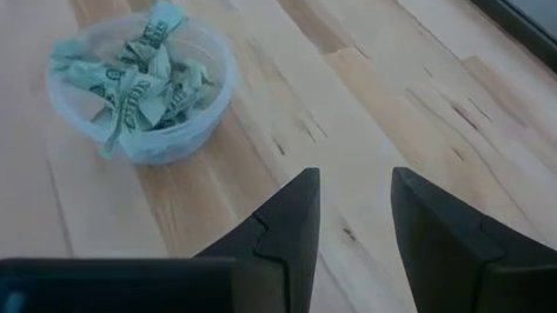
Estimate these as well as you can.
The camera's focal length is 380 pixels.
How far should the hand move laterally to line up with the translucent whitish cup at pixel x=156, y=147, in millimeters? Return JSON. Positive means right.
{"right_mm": -102}

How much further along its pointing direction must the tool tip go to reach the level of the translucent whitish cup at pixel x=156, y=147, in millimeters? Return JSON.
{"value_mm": 95}

